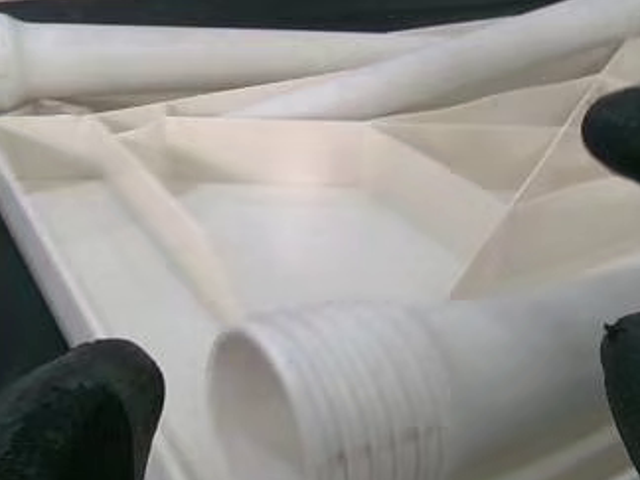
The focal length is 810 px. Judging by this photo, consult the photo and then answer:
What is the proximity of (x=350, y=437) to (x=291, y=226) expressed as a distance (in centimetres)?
21.8

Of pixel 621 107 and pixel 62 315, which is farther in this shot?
pixel 62 315

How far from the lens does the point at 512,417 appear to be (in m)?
0.173

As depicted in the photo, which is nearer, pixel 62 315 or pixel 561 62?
pixel 62 315

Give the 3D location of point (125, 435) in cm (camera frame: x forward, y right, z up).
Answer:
(8.5, -2.1, -2.1)

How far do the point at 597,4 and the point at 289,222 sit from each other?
10.58 inches

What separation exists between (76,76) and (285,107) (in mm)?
105

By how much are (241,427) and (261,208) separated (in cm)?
22.2

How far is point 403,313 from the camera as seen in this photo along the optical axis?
0.170m

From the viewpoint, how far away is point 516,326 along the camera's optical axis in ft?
0.586

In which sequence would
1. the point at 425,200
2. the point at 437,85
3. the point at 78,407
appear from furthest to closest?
1. the point at 437,85
2. the point at 425,200
3. the point at 78,407

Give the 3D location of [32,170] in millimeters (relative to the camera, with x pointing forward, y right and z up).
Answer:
(378, -134, 32)

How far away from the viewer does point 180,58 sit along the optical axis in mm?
423

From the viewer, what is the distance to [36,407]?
77 mm

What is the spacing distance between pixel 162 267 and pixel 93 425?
247 millimetres

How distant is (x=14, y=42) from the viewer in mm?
388

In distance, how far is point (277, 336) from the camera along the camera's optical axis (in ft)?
0.512

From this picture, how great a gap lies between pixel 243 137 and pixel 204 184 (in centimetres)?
3.0

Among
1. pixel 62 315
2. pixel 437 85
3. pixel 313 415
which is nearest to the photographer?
pixel 313 415

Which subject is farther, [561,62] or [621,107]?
[561,62]

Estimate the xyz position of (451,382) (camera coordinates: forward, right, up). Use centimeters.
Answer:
(16.5, 2.8, -3.0)

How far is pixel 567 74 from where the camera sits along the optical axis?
0.488 m

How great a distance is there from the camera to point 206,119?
0.402 m
